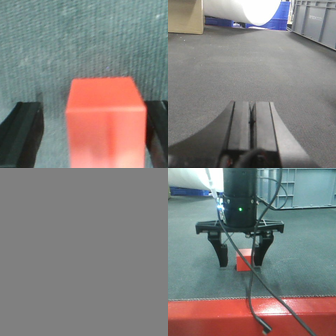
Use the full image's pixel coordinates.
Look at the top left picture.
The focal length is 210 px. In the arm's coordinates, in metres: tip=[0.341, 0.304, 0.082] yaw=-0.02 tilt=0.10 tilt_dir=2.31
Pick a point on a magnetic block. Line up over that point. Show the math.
Magnetic block: at (105, 119)
Going straight down, the gripper lands at: (90, 111)
Offset right in the image: about 0.008 m
Offset up in the image: about 0.012 m (as if seen from straight overhead; perspective puts the point's pixel below the landing spot)
Image right, in the arm's axes = (cos(yaw), sin(yaw)) = (cos(-0.02), sin(-0.02)) = (1.000, -0.020)
Image up, in the arm's axes = (-sin(yaw), cos(yaw)) = (0.020, 1.000)
Move = offset right * image right + offset up * image up = 0.008 * (1.000, -0.020) + 0.012 * (0.020, 1.000) = (0.008, 0.012) m
New position = tip + move = (0.341, 0.304) + (0.008, 0.012) = (0.349, 0.316) m
Length of the move = sqrt(0.008^2 + 0.012^2) = 0.014 m
Already lined up (within 0.02 m)? 0.014 < 0.02, so yes
